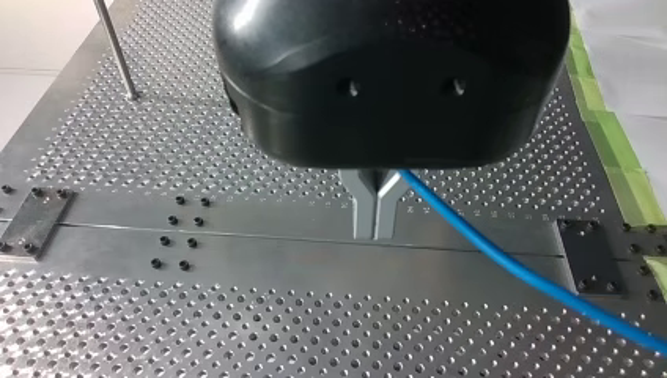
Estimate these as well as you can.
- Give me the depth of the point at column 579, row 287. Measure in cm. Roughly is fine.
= 51
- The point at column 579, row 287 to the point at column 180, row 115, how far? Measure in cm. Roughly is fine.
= 55
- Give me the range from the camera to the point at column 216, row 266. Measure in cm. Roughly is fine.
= 52
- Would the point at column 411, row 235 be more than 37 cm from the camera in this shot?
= yep
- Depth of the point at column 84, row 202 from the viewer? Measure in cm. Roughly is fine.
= 57
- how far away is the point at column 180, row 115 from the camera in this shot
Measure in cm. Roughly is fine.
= 68
